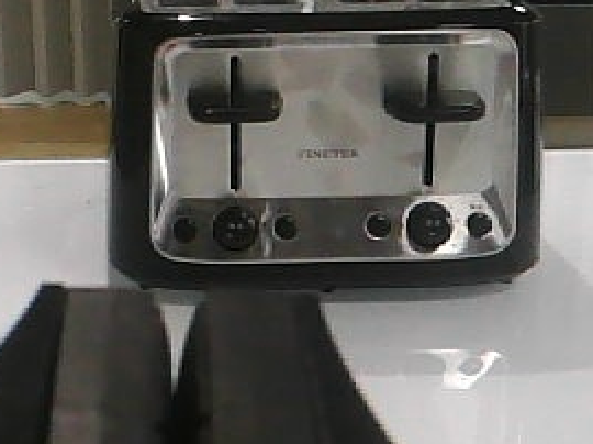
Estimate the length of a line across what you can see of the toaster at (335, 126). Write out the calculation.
Actual size ~ 24.7 cm
Edges: (113, 126), (536, 126)
Size in pixels = 536 - 113 = 423 px
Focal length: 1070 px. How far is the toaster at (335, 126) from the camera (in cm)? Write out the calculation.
Depth = focal length * actual size / size in pixels = 1070 * 24.7 / 423 = 62.5 cm
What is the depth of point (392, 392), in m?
0.542
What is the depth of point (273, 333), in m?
0.108
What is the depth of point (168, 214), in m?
0.641
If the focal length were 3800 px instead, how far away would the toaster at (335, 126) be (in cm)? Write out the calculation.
Depth = focal length * actual size / size in pixels = 3800 * 24.7 / 423 = 221.9 cm
